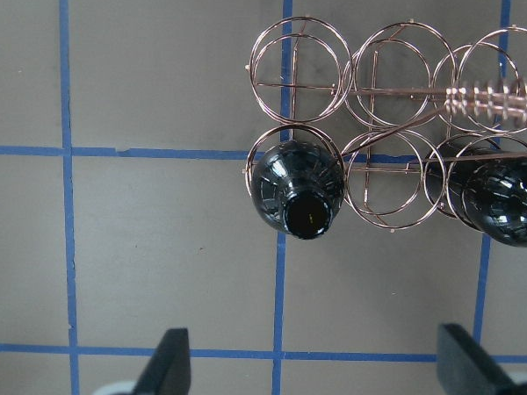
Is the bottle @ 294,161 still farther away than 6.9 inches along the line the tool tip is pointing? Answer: No
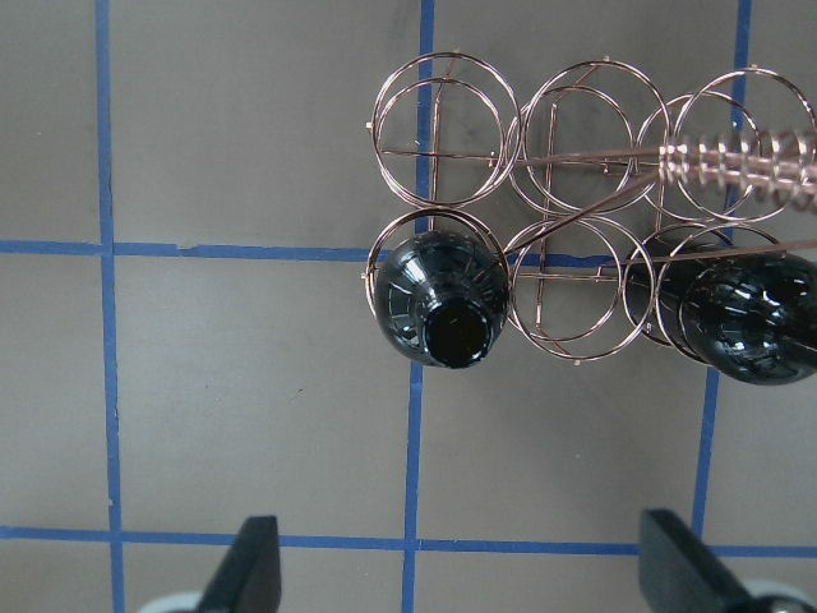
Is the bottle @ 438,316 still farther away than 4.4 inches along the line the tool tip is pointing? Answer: No
